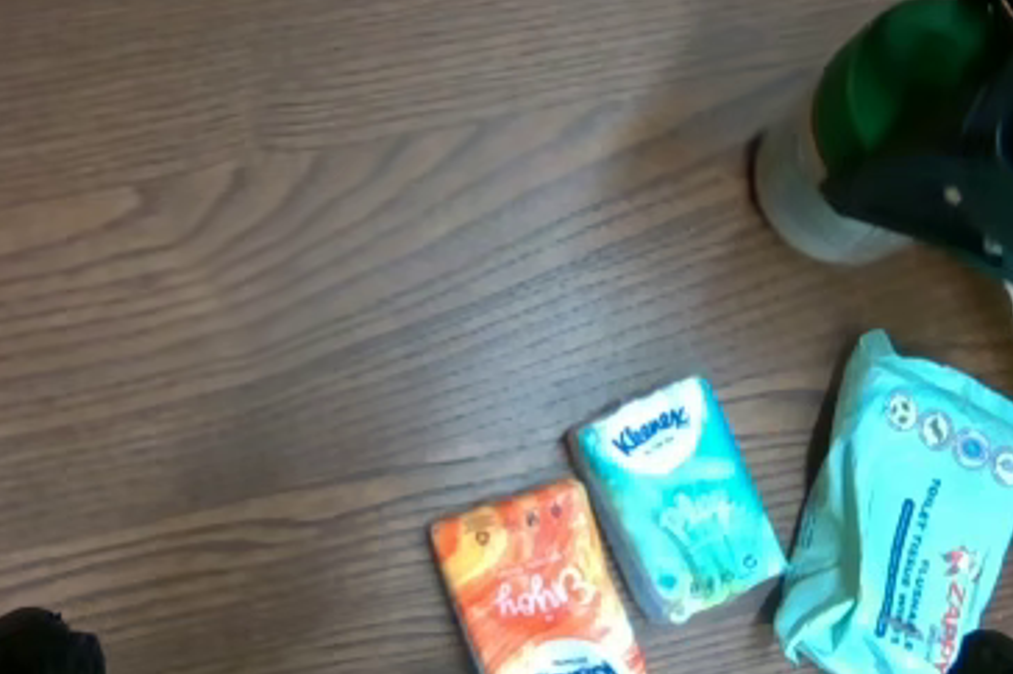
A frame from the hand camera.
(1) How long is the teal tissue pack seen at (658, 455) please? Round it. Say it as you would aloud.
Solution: seven centimetres
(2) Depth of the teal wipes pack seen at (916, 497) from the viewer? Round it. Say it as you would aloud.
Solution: thirty-two centimetres
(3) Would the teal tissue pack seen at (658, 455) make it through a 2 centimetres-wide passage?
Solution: nope
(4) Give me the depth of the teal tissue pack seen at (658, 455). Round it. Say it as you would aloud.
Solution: thirty centimetres
